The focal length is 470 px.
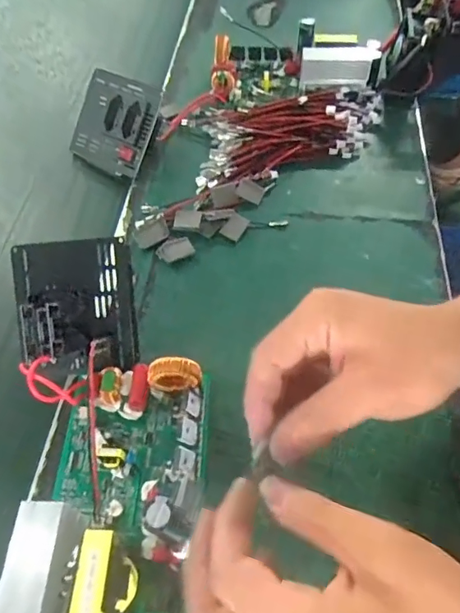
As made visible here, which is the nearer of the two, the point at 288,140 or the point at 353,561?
the point at 353,561

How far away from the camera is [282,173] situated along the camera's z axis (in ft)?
1.497

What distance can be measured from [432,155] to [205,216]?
1.020 meters

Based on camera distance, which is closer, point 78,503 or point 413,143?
point 78,503

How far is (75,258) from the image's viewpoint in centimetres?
34.4

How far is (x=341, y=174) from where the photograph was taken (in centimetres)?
45.6

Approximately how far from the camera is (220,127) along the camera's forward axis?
1.579 feet

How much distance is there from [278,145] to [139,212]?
6.01 inches

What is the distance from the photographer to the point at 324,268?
1.340 feet

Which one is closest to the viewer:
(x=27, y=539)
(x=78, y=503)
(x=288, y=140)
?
(x=27, y=539)

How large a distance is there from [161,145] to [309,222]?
0.591 ft

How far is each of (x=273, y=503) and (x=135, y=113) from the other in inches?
15.03

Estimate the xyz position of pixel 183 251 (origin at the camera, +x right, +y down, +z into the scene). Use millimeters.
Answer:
(-40, -47, 409)

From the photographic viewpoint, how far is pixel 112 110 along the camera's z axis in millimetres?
471

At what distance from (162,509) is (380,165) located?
0.377 meters

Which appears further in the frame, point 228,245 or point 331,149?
point 331,149

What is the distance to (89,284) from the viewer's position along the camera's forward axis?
344 mm

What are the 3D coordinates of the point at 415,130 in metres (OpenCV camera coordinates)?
(0.195, -0.186, 0.496)

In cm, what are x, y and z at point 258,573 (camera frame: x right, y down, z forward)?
(1.2, 10.9, 19.2)

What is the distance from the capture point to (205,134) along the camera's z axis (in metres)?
0.493

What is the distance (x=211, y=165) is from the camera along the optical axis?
0.457 metres

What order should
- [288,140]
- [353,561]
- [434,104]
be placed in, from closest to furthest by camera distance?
[353,561]
[288,140]
[434,104]

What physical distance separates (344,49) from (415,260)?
0.242 m
